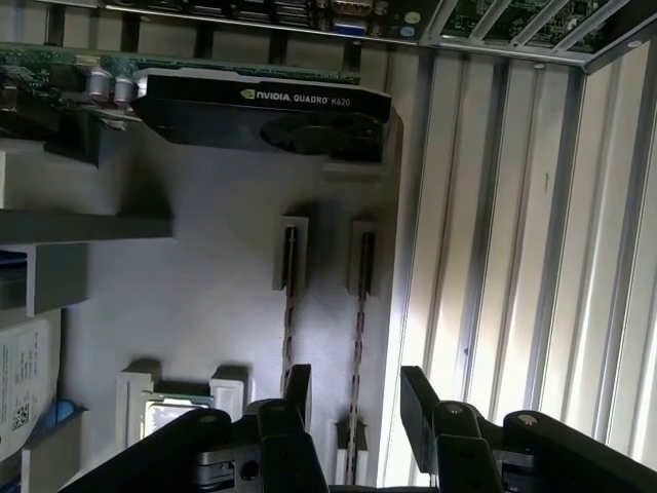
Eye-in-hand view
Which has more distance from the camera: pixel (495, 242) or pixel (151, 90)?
Pixel (495, 242)

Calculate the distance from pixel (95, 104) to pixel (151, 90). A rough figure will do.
0.04m

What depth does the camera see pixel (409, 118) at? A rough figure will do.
0.21m

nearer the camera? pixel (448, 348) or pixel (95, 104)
Pixel (95, 104)

